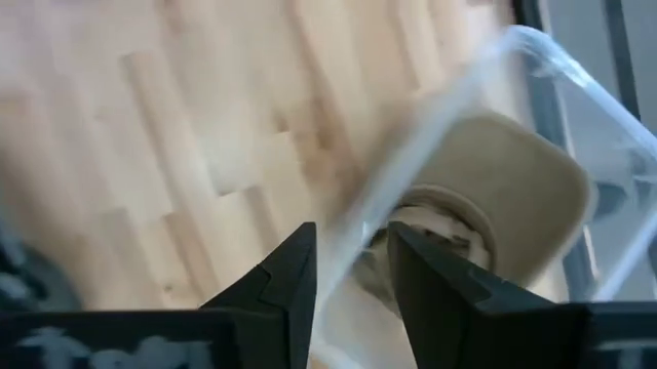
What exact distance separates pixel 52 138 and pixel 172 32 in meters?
0.150

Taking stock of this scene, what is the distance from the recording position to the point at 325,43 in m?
0.338

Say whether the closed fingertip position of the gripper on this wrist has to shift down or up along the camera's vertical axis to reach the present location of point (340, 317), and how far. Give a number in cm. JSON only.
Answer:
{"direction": "down", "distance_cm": 12.8}

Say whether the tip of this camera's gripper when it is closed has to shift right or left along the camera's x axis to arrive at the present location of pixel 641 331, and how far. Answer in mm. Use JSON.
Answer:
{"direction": "right", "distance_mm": 23}

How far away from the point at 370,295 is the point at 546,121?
11.20 inches

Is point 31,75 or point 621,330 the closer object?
point 621,330

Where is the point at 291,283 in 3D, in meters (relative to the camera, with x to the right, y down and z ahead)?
(-0.007, 0.019, 0.065)

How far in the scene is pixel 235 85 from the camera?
32.9 centimetres

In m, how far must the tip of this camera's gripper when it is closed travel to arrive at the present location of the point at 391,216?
0.213

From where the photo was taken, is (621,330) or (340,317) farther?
(340,317)

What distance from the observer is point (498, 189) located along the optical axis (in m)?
0.299

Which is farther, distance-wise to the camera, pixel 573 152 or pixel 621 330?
pixel 573 152

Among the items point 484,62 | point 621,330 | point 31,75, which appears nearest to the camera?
point 621,330

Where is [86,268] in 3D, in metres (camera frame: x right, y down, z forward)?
(-0.236, 0.082, 0.324)

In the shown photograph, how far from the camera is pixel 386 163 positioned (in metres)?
0.361

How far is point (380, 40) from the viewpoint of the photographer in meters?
0.346

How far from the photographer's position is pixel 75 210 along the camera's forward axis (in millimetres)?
317

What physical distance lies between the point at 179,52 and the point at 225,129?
8.4 centimetres

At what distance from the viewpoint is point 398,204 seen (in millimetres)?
318

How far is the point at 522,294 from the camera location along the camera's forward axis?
63mm

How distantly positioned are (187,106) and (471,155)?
10.79 inches

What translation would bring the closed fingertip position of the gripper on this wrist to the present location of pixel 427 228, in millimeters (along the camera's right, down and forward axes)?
(79, 20, 189)

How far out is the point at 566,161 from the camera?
271mm

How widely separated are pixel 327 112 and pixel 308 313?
28.3 centimetres

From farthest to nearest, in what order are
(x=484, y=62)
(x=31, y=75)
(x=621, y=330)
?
(x=484, y=62) → (x=31, y=75) → (x=621, y=330)

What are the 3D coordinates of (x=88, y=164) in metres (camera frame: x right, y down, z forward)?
(-0.227, -0.019, 0.315)

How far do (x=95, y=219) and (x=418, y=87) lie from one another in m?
0.353
